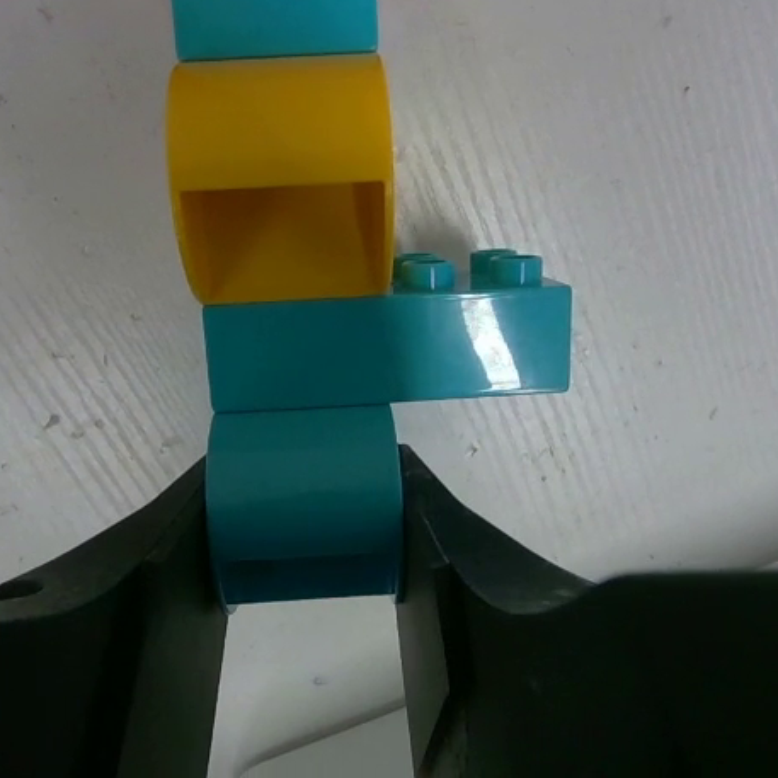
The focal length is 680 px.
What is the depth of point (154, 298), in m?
0.16
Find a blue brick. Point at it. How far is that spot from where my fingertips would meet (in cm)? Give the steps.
Where the fingertips would meet: pixel (315, 461), depth ≈ 14.9 cm
Blue brick: pixel (235, 7), depth ≈ 10.1 cm
Forward = object depth - fingertip depth = 10.1 - 14.9 = -4.8 cm
Right of the fingertips ≈ -1.0 cm
Down from the fingertips ≈ -7.5 cm
Total distance = sqrt(forward^2 + right^2 + down^2) = sqrt((-4.8)^2 + (-1.0)^2 + (-7.5)^2) = 9.0 cm
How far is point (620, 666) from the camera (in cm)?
3.5
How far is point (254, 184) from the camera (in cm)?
9.8
